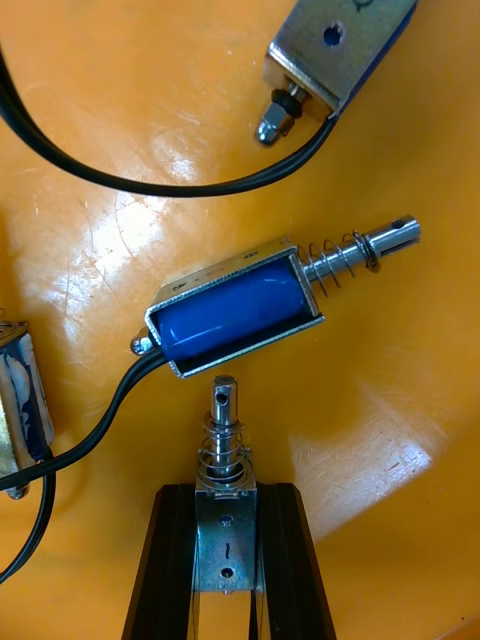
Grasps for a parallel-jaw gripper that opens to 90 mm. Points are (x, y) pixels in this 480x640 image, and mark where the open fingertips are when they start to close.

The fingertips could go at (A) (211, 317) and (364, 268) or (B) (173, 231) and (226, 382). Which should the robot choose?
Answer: B

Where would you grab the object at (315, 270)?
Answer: [[244, 187], [314, 362]]

